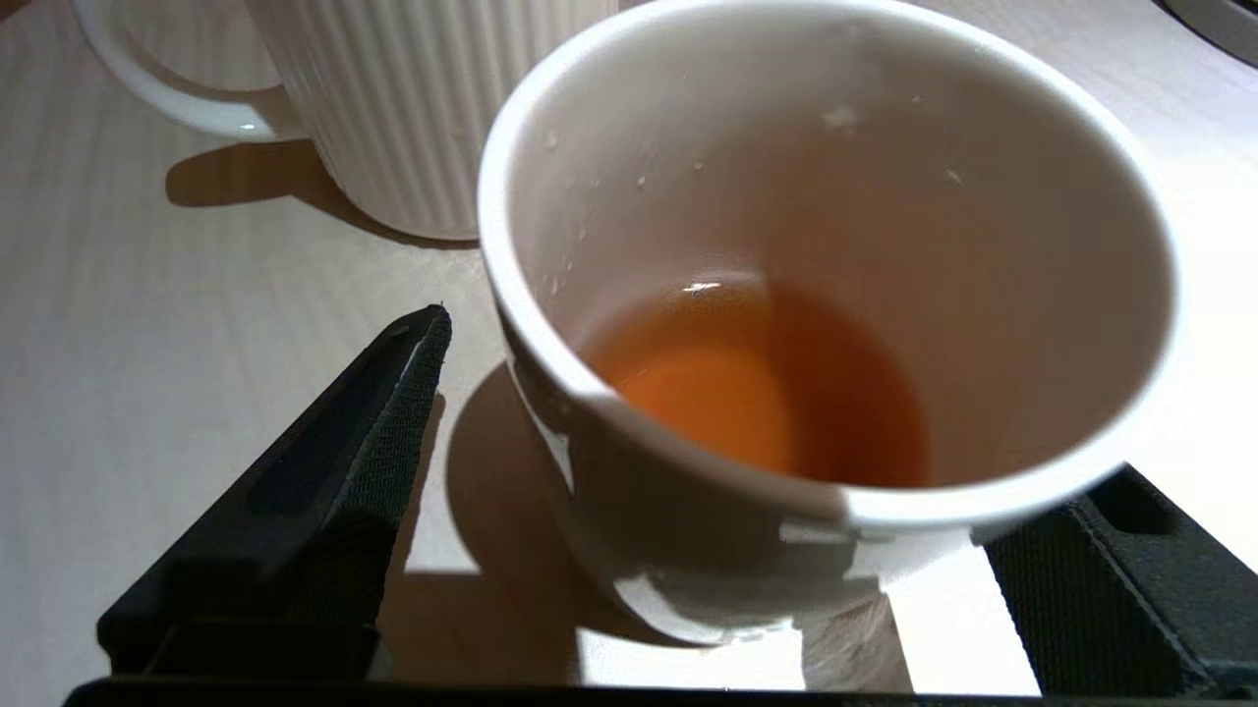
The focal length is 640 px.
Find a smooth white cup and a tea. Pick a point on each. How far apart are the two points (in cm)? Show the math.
Smooth white cup: pixel (828, 143), depth ≈ 10.8 cm
Tea: pixel (735, 359), depth ≈ 13.8 cm
Gap in the image plane ≈ 3.8 cm
Depth gap = 13.8 - 10.8 = 3.0 cm
Straight-line distance = √(gap in the image plane² + depth gap²) = √(3.8² + 3.0²) = 4.8 cm
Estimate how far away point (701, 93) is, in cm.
10.3
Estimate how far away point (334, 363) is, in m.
0.171
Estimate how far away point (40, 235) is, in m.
0.192
